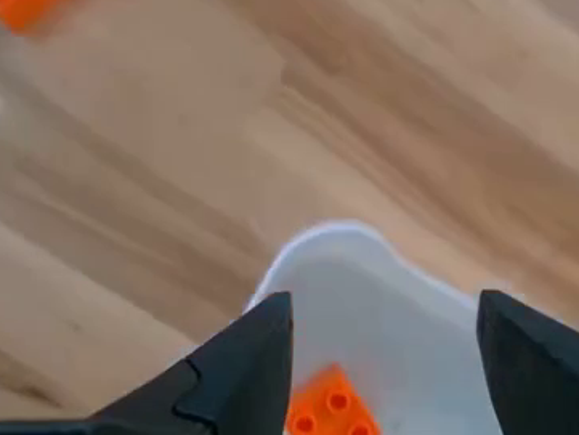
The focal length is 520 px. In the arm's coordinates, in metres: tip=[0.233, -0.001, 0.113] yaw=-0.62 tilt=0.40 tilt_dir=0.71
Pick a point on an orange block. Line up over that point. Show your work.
Orange block: at (332, 418)
Where the gripper would land: (336, 275)
Gap right in the image ~ -0.004 m
Gap up in the image ~ -0.055 m
Image right, in the arm's axes = (cos(yaw), sin(yaw)) = (cos(-0.62), sin(-0.62)) = (0.814, -0.581)
Image up, in the arm's axes = (-sin(yaw), cos(yaw)) = (0.581, 0.814)
Move = gap right * image right + gap up * image up = -0.004 * (0.814, -0.581) + (-0.055) * (0.581, 0.814) = (-0.035, -0.042) m
Goal = tip + move = (0.233, -0.001) + (-0.035, -0.042) = (0.198, -0.043) m
Length of the move = sqrt((-0.035)**2 + (-0.042)**2) = 0.055 m
Already lined up (within 0.02 m)? 0.055 >= 0.02, so no
